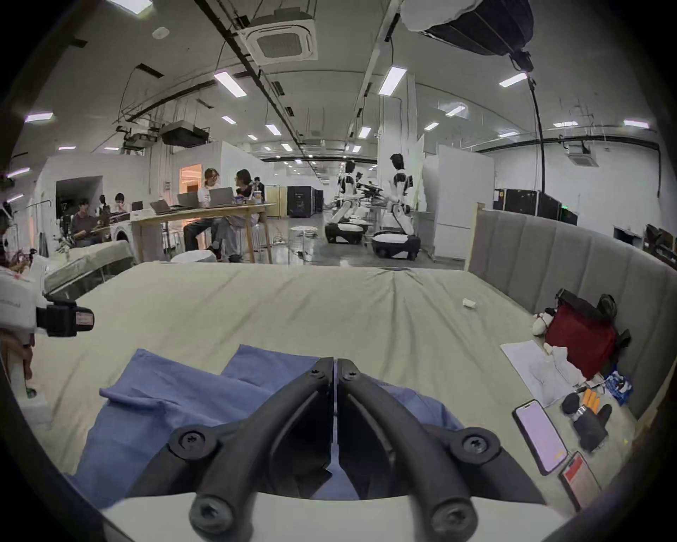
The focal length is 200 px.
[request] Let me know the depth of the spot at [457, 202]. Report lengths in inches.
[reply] Approximately 100 inches.
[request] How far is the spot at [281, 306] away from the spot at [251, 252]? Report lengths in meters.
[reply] Around 1.35 meters.
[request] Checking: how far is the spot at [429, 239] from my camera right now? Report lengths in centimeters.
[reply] Roughly 299 centimeters.
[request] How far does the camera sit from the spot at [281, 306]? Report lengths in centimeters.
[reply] It's 56 centimeters away.
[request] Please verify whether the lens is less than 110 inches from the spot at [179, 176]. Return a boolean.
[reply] false
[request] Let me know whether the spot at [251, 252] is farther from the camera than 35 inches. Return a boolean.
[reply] true
